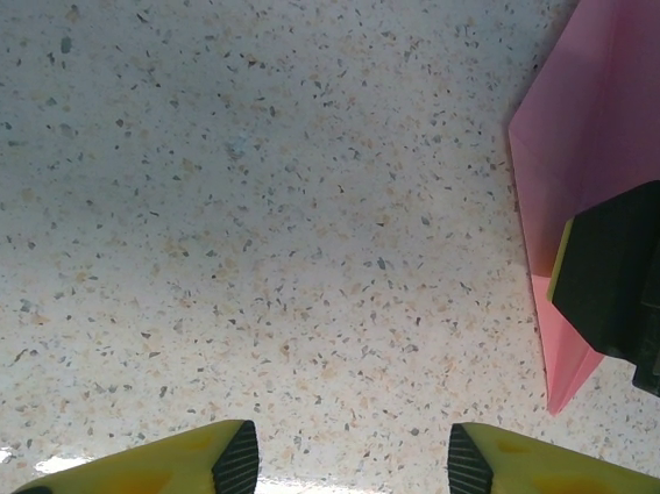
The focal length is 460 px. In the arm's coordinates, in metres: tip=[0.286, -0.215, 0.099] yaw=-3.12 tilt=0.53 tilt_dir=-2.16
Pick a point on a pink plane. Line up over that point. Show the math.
Pink plane: pixel (591, 127)
Where the gripper would land: (282, 355)
Error right in the image ≈ 0.146 m
Error up in the image ≈ 0.100 m
Image right, in the arm's axes = (cos(yaw), sin(yaw)) = (cos(-3.12), sin(-3.12)) = (-1.000, -0.022)
Image up, in the arm's axes = (-sin(yaw), cos(yaw)) = (0.022, -1.000)
Move = error right * image right + error up * image up = 0.146 * (-1.000, -0.022) + 0.100 * (0.022, -1.000) = (-0.144, -0.103) m
New position = tip + move = (0.286, -0.215) + (-0.144, -0.103) = (0.142, -0.318) m
Length of the move = sqrt((-0.144)^2 + (-0.103)^2) = 0.177 m
Lined up before moving (within 0.02 m)? 0.177 >= 0.02, so no
